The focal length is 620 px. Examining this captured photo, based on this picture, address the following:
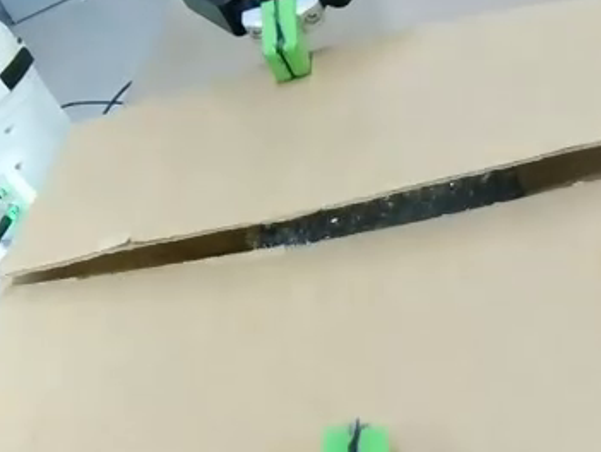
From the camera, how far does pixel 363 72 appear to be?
0.270 metres

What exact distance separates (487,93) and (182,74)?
37.6 centimetres

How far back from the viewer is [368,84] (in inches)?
10.32

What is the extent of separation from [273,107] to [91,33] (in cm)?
301.0

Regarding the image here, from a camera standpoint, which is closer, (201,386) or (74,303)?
(201,386)

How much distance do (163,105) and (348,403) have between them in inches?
8.08

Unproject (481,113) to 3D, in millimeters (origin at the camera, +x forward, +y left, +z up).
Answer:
(225, -68, 43)

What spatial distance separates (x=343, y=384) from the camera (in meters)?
0.166

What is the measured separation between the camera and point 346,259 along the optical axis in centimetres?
19.8

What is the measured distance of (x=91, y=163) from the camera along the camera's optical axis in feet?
0.971

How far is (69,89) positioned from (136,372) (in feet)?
8.647

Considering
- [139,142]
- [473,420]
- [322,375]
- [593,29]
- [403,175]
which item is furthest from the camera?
[139,142]

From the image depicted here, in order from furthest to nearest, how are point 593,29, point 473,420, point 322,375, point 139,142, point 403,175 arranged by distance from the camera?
1. point 139,142
2. point 593,29
3. point 403,175
4. point 322,375
5. point 473,420

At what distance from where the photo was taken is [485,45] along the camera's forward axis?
0.256 m

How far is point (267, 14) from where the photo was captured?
28.1 centimetres

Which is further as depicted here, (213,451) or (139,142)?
(139,142)

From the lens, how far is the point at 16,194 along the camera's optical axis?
65.6cm

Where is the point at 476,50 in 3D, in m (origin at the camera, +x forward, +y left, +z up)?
(0.256, -0.075, 0.077)

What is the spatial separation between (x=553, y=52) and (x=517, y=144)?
6.3 cm

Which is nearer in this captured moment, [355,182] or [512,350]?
[512,350]

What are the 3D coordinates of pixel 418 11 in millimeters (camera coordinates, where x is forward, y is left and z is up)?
(491, -96, 179)

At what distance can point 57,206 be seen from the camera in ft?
0.900

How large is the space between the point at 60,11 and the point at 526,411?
12.674ft
